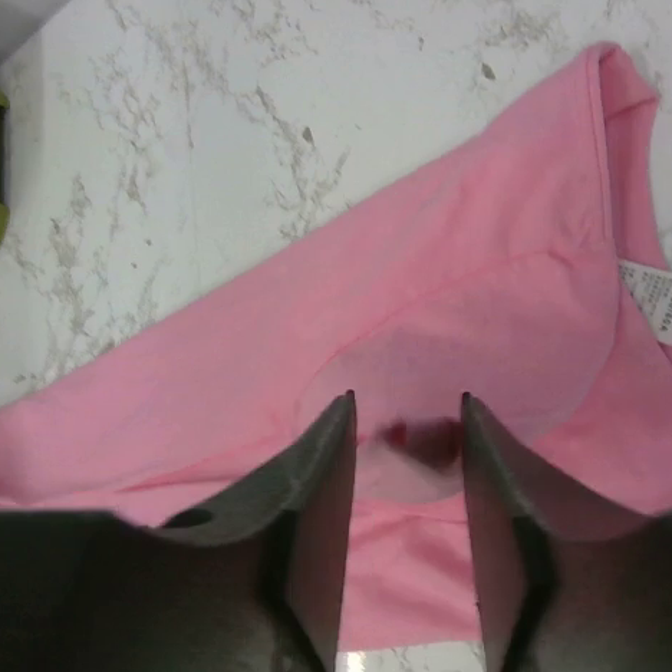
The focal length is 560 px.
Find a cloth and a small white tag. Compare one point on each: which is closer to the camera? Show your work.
Cloth: at (470, 279), depth ~ 29.6 cm
Small white tag: at (662, 293), depth ~ 24.5 cm
Compare the depths: 24.5 < 29.6
Closer: small white tag
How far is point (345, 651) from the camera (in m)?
0.293
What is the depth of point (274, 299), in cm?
35.8
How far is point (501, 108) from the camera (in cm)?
30.2
